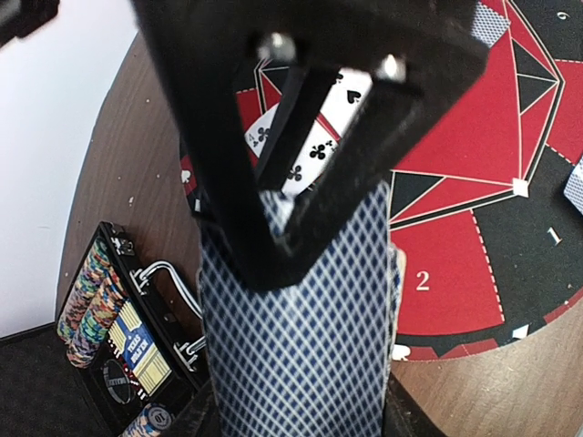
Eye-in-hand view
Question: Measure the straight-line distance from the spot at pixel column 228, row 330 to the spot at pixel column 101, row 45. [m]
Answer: Roughly 0.536 meters.

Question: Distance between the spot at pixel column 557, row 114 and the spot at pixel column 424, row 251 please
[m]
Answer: Roughly 0.166 meters.

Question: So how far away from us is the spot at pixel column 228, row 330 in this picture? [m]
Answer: Roughly 0.068 meters.

